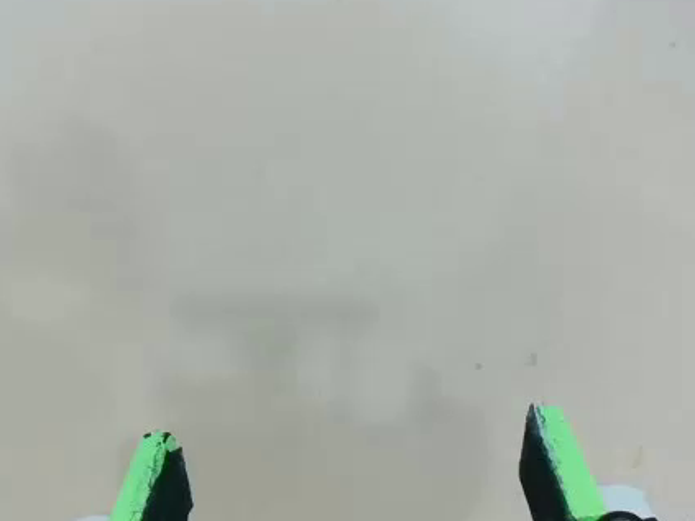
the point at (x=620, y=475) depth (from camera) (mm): 295
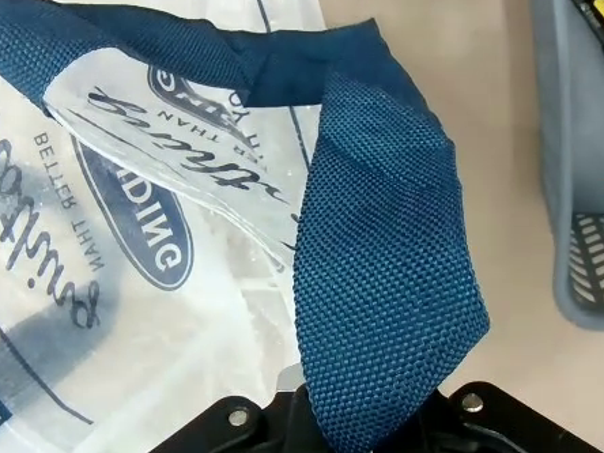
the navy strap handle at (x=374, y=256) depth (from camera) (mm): 106
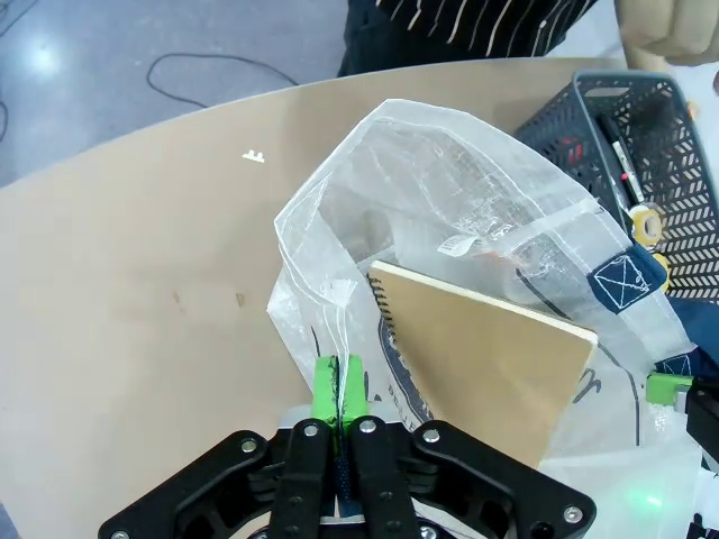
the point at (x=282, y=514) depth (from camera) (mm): 72
